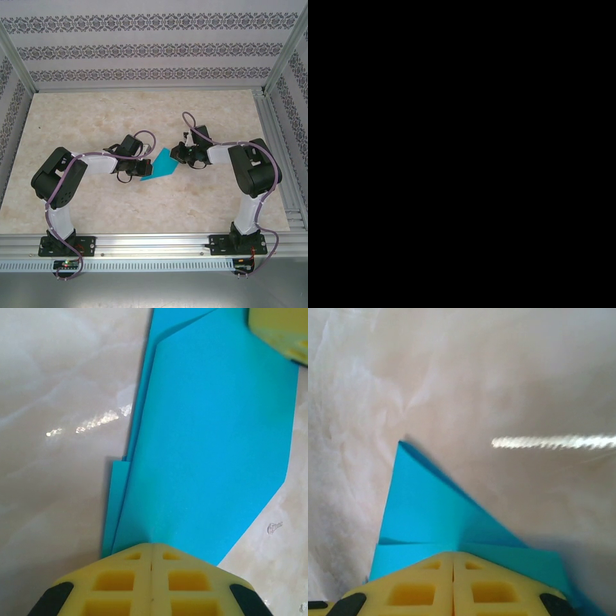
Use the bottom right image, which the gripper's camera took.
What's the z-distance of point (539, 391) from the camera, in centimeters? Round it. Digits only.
7

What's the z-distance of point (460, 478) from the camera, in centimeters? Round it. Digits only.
9

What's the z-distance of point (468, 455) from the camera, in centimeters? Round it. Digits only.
9

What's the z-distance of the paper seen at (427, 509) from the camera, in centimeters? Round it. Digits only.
10

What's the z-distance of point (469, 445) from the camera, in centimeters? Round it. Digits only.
9

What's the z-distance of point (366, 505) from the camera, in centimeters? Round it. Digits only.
14

